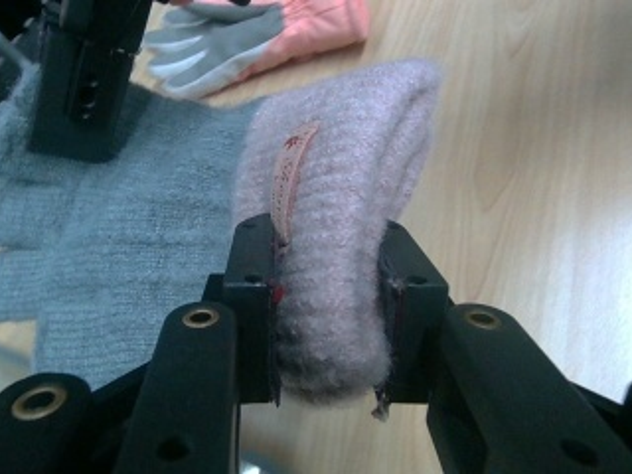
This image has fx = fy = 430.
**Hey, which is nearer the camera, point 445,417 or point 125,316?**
Between point 445,417 and point 125,316, the one closer to the camera is point 445,417.

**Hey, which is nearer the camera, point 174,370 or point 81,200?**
Between point 174,370 and point 81,200, the one closer to the camera is point 174,370.

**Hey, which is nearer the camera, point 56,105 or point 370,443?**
Between point 56,105 and point 370,443, the one closer to the camera is point 56,105.

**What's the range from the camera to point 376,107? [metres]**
The z-distance from the camera to point 376,107 is 0.103 metres.

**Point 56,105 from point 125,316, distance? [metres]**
Taking depth into account, point 56,105 and point 125,316 are 0.066 metres apart.

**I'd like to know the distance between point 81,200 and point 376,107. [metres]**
The straight-line distance between point 81,200 and point 376,107 is 0.099 metres.

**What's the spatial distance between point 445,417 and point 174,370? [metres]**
Point 174,370 lies at a distance from point 445,417 of about 0.045 metres.

